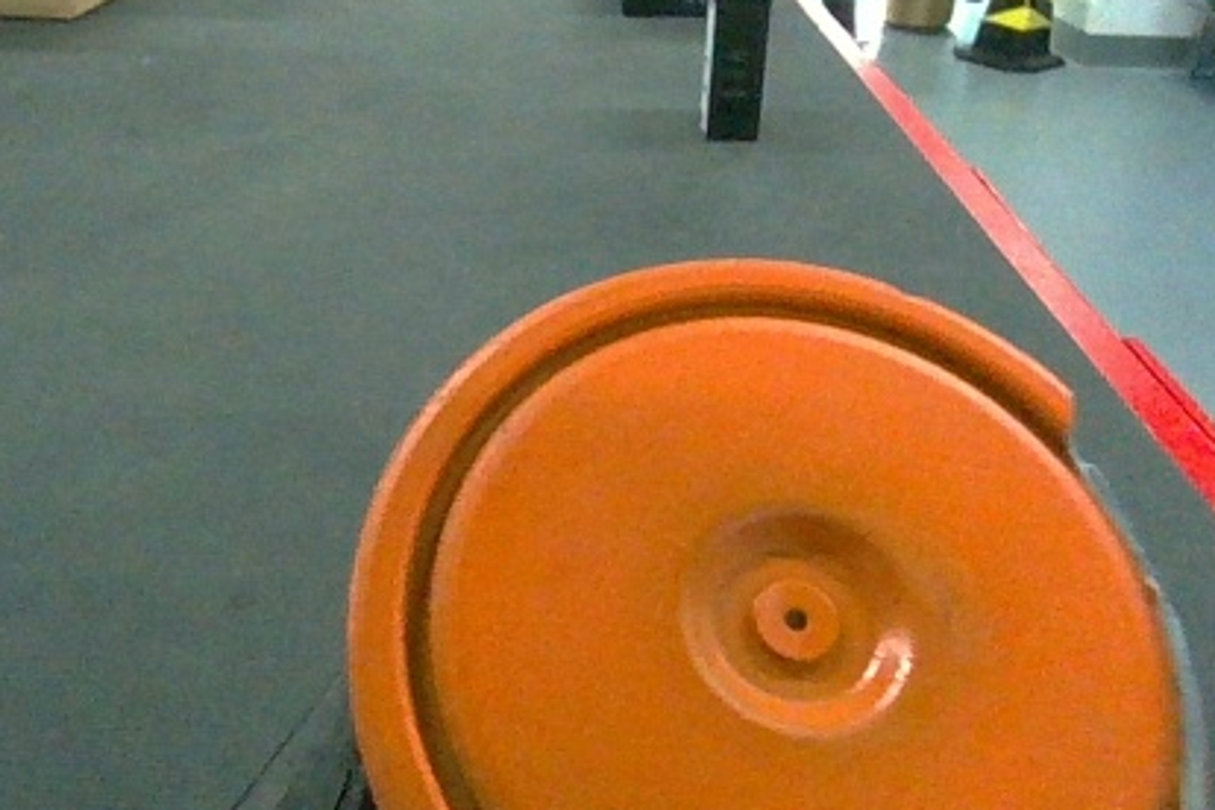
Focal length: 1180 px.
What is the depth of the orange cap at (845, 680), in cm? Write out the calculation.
Physical span ≈ 4.5 cm
Opposite edges: (377, 797), (1154, 603)
Span in pixels = √((1154 - 377)² + (797 - 603)²) = 801 px
Distance from the camera = focal length × physical span / span in pixels = 1180 × 4.5 / 801 = 6.6 cm
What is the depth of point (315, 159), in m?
0.85
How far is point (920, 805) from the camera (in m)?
0.06
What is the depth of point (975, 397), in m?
0.07
